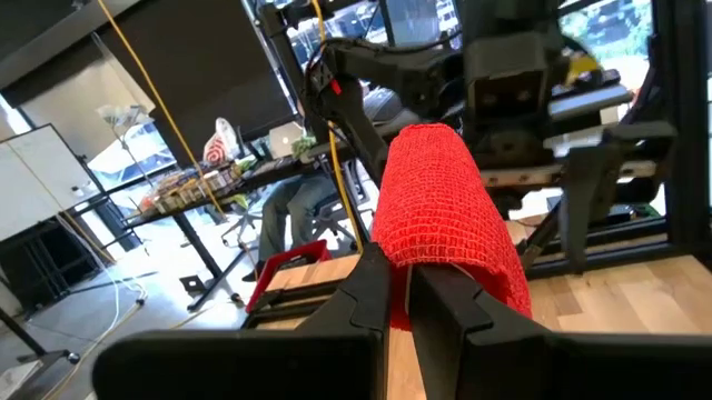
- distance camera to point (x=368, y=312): 7 centimeters
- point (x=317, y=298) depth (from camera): 72 centimeters
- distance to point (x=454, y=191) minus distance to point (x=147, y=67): -327 centimeters
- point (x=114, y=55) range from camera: 346 centimeters
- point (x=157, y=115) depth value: 362 centimeters
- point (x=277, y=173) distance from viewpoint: 202 centimeters
